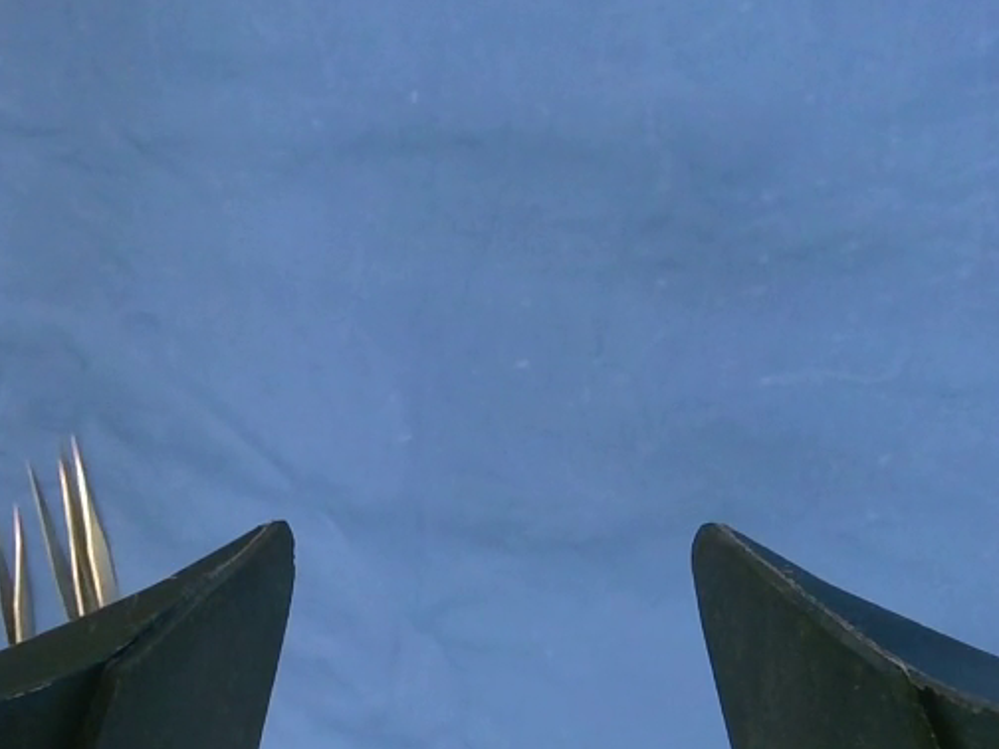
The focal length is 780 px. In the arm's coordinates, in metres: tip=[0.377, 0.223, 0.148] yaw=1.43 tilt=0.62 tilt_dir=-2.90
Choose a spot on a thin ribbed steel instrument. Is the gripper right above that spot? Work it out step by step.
Thin ribbed steel instrument: pixel (84, 575)
Going straight down, the gripper lands at: (592, 390)
Offset right in the picture ≈ -0.233 m
Offset up in the picture ≈ -0.102 m
Picture right, in the arm's axes = (cos(yaw), sin(yaw)) = (cos(1.43), sin(1.43)) = (0.140, 0.990)
Picture up, in the arm's axes = (-sin(yaw), cos(yaw)) = (-0.990, 0.140)
Move = offset right × picture right + offset up × picture up = -0.233 × (0.140, 0.990) + (-0.102) × (-0.990, 0.140) = (0.068, -0.245) m
New position = tip + move = (0.377, 0.223) + (0.068, -0.245) = (0.445, -0.022) m
Length of the move = √(0.068² + (-0.245)²) = 0.254 m
Lined up (within 0.02 m)? 0.254 ≥ 0.02, so no
